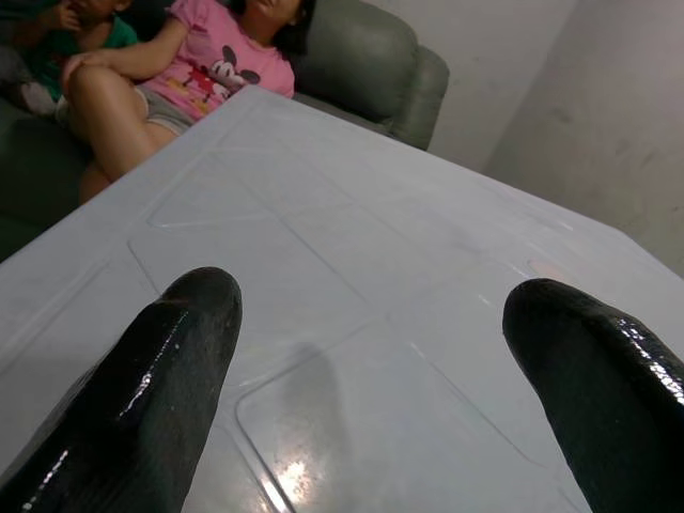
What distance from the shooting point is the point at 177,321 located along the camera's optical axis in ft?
0.233

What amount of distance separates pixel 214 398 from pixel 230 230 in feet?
0.653

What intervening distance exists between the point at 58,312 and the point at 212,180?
18.2 cm

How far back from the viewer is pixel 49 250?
0.628 feet

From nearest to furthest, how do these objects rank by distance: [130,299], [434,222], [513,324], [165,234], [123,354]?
[123,354], [513,324], [130,299], [165,234], [434,222]

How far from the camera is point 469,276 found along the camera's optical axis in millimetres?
362

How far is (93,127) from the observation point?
0.816 metres

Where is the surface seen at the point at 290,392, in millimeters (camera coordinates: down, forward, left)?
(56, 179, 23)

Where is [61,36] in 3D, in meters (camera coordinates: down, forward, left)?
(-0.485, 0.946, 0.627)

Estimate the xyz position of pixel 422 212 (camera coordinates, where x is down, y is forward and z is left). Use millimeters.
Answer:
(-48, 466, -82)

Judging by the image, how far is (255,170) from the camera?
0.383 metres

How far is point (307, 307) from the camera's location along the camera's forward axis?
23.6 cm

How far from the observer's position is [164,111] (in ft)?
3.254

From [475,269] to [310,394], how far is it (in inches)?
9.40

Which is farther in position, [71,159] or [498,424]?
[71,159]

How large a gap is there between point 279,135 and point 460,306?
0.315 meters

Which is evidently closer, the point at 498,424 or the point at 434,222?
the point at 498,424

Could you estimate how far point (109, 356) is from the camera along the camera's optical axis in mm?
64

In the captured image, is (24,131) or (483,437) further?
(24,131)

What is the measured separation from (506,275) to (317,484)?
11.80 inches

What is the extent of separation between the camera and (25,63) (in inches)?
37.73

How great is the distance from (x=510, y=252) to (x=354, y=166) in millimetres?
203

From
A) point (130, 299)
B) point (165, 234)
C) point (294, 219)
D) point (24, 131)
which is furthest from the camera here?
point (24, 131)
